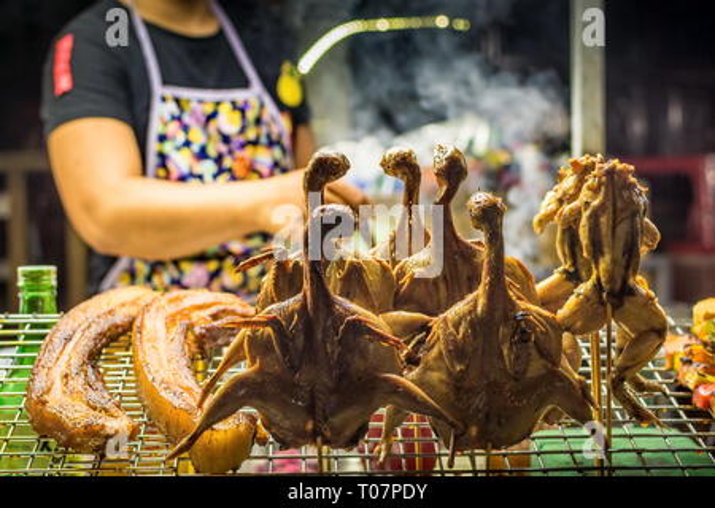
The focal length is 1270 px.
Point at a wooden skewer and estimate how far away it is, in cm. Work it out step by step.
Position in the image: (607, 384)
Edge pixels: (607, 300), (609, 473)
Apparent size = √((609 − 607)² + (473 − 300)²) = 173 px
Real size ≈ 10.9 cm
Distance from the camera = focal length × real size / apparent size = 1270 × 10.9 / 173 = 80.0 cm
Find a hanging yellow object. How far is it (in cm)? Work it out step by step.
Position in the image: (289, 86)
Edge pixels: (286, 62), (293, 107)
Apparent size = √((293 − 286)² + (107 − 62)²) = 46 px
Real size ≈ 5.0 cm
Distance from the camera = focal length × real size / apparent size = 1270 × 5.0 / 46 = 138.0 cm
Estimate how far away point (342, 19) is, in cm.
182.2
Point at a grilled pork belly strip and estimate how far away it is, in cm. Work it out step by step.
Position in the image: (177, 375)
Edge pixels: (170, 292), (210, 472)
Apparent size = √((210 − 170)² + (472 − 292)²) = 184 px
Real size ≈ 13.1 cm
Distance from the camera = focal length × real size / apparent size = 1270 × 13.1 / 184 = 90.4 cm
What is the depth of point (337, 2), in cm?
178.1
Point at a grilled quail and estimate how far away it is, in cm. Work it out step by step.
Position in the image: (493, 357)
Edge pixels: (490, 446), (496, 199)
Apparent size = √((496 − 490)² + (446 − 199)²) = 247 px
Real size ≈ 15.4 cm
Distance from the camera = focal length × real size / apparent size = 1270 × 15.4 / 247 = 79.2 cm
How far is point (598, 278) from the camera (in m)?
0.798
